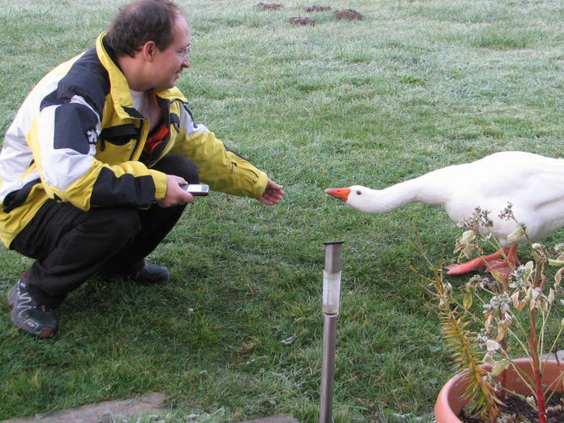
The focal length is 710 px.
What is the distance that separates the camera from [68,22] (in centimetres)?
1007

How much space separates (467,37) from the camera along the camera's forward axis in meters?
9.74

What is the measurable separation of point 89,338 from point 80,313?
0.78 feet

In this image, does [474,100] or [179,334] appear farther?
[474,100]

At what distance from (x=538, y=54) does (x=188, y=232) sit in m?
6.46

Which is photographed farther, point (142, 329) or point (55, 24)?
point (55, 24)

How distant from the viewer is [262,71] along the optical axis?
799 centimetres

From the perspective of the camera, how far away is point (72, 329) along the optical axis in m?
3.19

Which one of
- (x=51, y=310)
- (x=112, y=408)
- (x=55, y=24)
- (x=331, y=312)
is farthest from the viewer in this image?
(x=55, y=24)

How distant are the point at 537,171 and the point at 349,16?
7.63 m

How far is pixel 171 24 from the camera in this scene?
9.95ft

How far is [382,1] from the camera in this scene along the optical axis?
12.2 meters

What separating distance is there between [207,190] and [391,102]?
4314 mm

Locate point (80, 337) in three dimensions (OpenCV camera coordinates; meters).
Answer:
(-0.89, 0.56, 3.14)

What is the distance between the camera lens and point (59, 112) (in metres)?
2.84

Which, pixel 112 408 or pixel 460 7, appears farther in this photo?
pixel 460 7

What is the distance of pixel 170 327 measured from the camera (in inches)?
129

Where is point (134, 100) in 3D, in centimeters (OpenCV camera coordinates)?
(-67, -50, 324)

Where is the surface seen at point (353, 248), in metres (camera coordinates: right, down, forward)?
(0.42, 0.22, 4.18)

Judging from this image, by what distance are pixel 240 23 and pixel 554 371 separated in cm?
899

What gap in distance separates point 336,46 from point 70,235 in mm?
6720

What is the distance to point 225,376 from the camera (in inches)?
114

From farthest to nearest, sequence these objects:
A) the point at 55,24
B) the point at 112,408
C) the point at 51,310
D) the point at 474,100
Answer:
the point at 55,24
the point at 474,100
the point at 51,310
the point at 112,408
